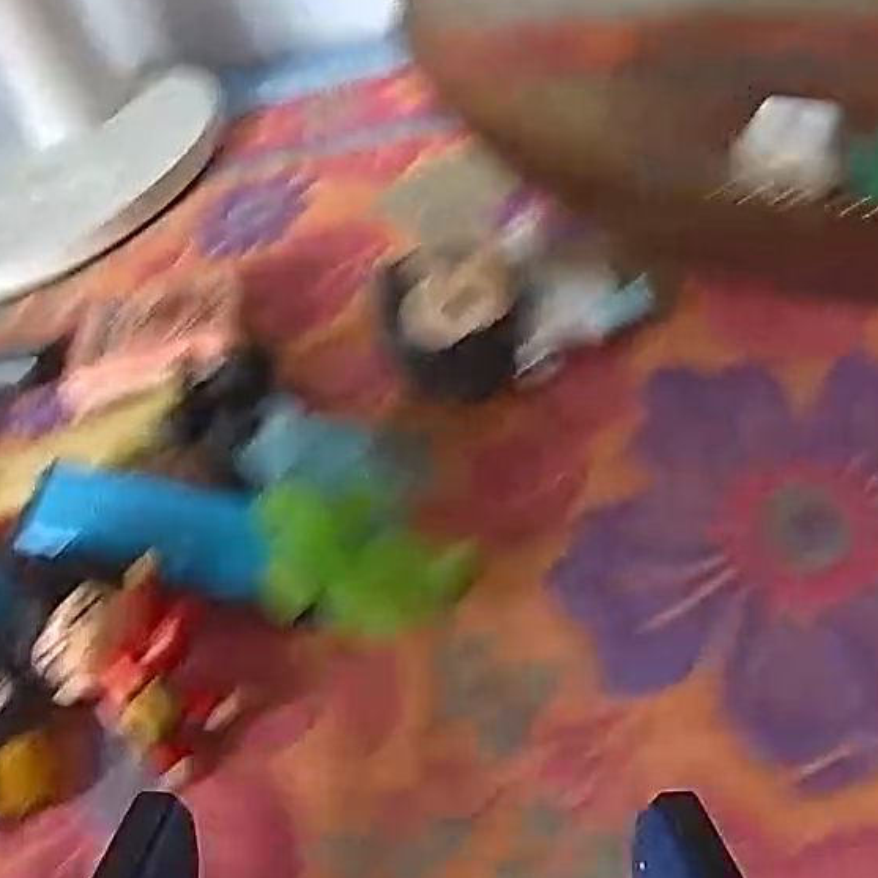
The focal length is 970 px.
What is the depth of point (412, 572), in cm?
20.9
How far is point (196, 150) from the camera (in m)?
0.363
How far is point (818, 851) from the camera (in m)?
0.163
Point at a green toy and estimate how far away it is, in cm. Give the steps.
Position in the image: (347, 568)
Edge pixels: (267, 551), (474, 575)
Size in the image = sqrt((474 - 267)**2 + (575 - 551)**2) = 208 px
Actual size ~ 4.6 cm
Depth = focal length * actual size / size in the image = 970 * 4.6 / 208 = 21.5 cm
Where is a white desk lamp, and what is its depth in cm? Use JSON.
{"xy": [120, 148], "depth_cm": 37.8}
